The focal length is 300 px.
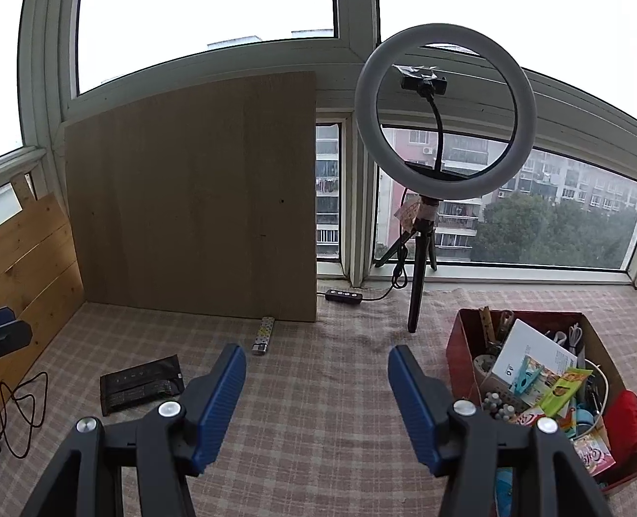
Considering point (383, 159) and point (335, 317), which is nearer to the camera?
point (383, 159)

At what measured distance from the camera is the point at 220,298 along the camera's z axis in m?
0.52

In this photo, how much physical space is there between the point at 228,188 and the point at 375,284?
339mm

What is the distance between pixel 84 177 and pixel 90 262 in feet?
0.61

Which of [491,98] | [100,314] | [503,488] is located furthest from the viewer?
[100,314]

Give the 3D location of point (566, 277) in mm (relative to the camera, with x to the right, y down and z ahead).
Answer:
(624, 40, 571)

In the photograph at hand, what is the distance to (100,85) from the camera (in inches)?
16.95

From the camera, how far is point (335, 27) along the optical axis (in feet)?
1.25

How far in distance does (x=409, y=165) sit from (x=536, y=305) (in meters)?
0.42

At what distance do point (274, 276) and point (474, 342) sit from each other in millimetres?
335

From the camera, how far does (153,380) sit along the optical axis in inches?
14.86

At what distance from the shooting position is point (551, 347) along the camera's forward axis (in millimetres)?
307

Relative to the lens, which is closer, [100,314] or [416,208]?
[416,208]

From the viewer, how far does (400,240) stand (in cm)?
52.1

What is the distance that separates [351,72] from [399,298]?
16.16 inches

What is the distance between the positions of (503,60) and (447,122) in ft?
0.58

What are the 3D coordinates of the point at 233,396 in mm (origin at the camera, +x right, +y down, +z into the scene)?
(-31, 50, 98)

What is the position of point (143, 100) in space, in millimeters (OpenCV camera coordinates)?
(-305, -282, 412)

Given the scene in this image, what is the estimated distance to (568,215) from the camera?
0.53 metres

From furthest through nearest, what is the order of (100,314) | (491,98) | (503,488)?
(100,314) > (491,98) > (503,488)

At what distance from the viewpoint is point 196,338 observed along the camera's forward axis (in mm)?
477

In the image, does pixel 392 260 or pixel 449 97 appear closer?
pixel 449 97

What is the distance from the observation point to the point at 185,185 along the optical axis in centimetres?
45.8
